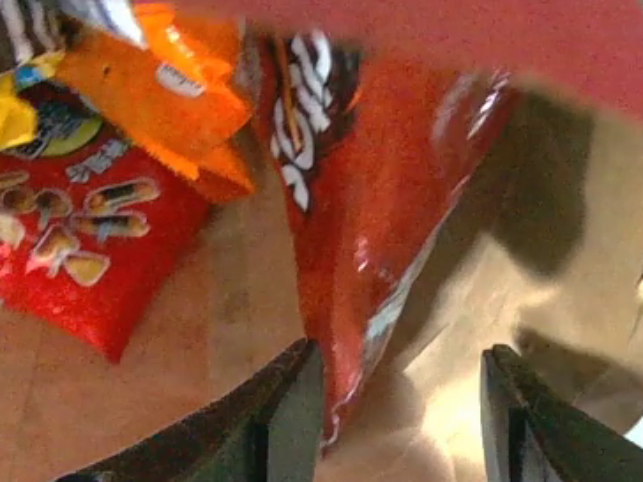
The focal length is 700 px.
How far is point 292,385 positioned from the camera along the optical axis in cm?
11.7

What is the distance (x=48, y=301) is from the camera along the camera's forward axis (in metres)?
0.272

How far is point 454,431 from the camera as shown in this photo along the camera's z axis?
0.655 ft

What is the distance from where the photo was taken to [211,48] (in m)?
0.155

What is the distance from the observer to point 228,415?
0.104 meters

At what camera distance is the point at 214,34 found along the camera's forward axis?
155mm

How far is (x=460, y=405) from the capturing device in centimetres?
19.9

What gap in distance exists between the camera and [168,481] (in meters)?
0.077

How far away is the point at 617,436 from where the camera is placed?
0.087m
